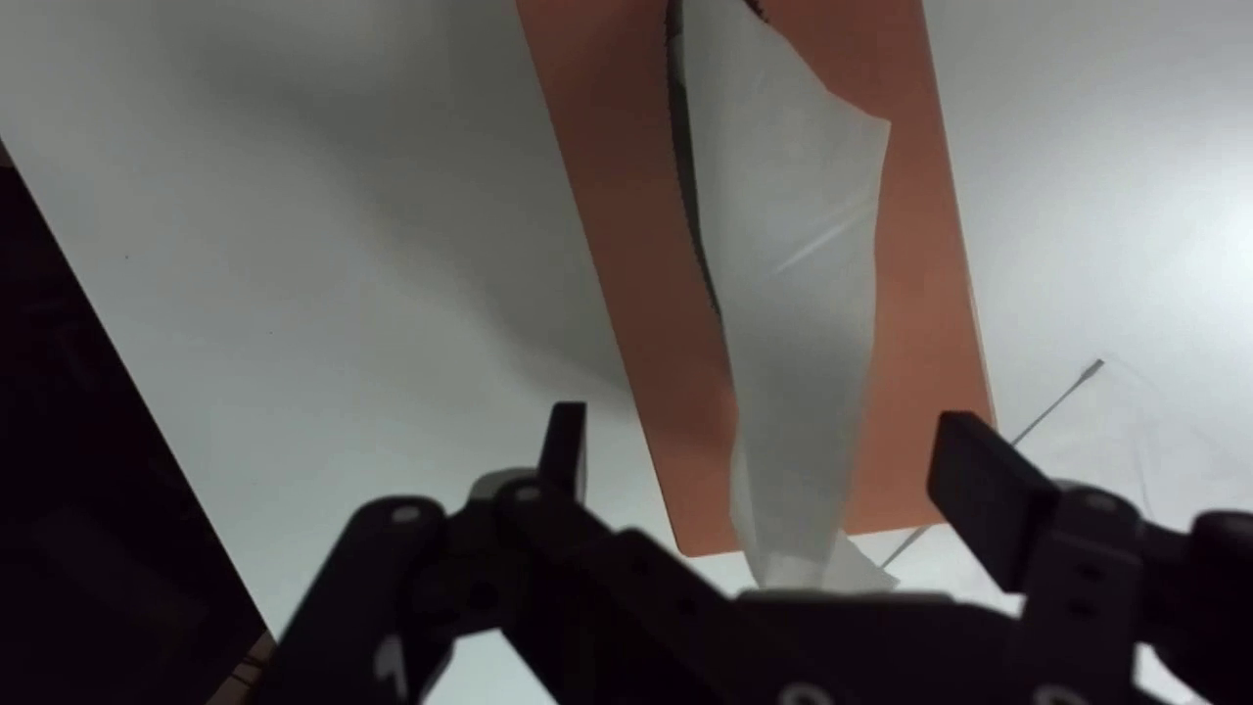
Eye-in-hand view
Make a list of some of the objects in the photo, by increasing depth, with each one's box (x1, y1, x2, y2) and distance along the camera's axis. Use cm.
clear plastic sheet: [683, 0, 892, 591], 17.7 cm
orange rectangular board: [517, 0, 992, 555], 22.1 cm

